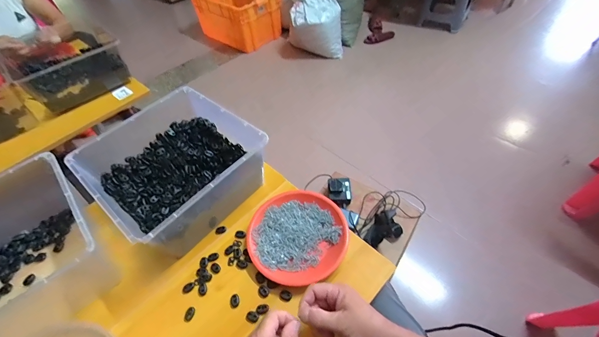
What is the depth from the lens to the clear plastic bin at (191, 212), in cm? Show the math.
Opposite edges: (126, 238), (257, 128)
Real span across the line of sight ≈ 37.0 cm
Span in the image = √((257 - 126)² + (238 - 128)²) = 171 px
Focal length ≈ 290 px
Distance = focal length × real span / span in the image = 290 × 37.0 / 171 = 62.7 cm
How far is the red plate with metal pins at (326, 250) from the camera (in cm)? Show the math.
Opposite edges: (246, 238), (349, 238)
Real span across the line of sight ≈ 20.3 cm
Span in the image = 349 - 246 = 103 px
Distance = focal length × real span / span in the image = 290 × 20.3 / 103 = 57.2 cm
